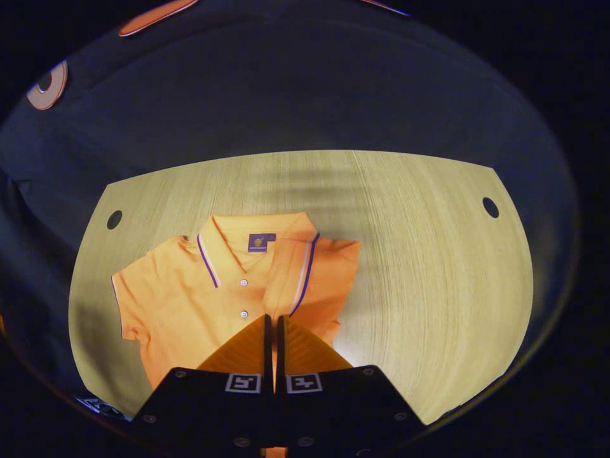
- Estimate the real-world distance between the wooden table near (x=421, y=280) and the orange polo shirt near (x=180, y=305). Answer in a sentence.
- The vector from the wooden table near (x=421, y=280) to the orange polo shirt near (x=180, y=305) has a length of 34.9 centimeters.
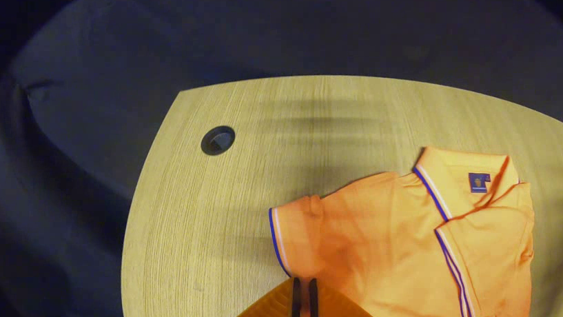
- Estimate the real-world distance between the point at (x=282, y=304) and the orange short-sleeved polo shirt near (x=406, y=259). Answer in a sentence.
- The vector from the point at (x=282, y=304) to the orange short-sleeved polo shirt near (x=406, y=259) has a length of 15.6 centimeters.
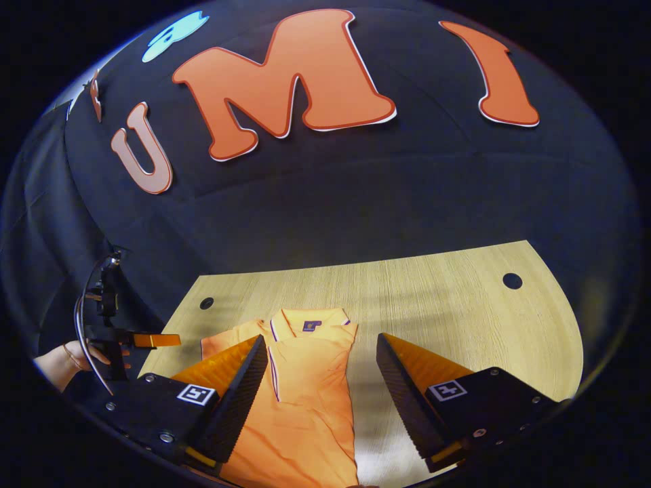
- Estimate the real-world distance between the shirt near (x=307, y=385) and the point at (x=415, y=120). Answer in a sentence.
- The vector from the shirt near (x=307, y=385) to the point at (x=415, y=120) has a length of 54.6 centimeters.
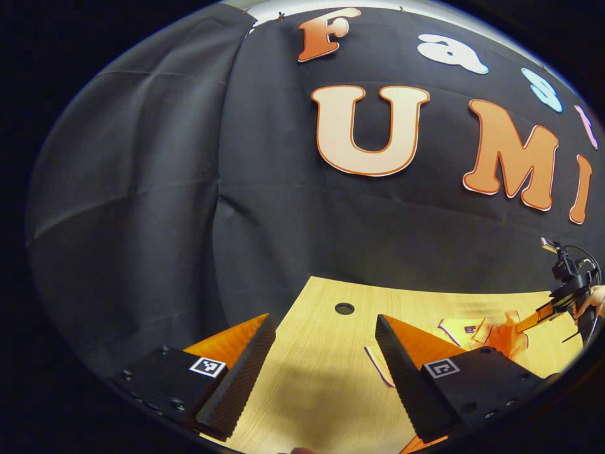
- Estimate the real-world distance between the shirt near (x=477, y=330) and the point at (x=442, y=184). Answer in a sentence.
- The vector from the shirt near (x=477, y=330) to the point at (x=442, y=184) has a length of 47.9 centimeters.
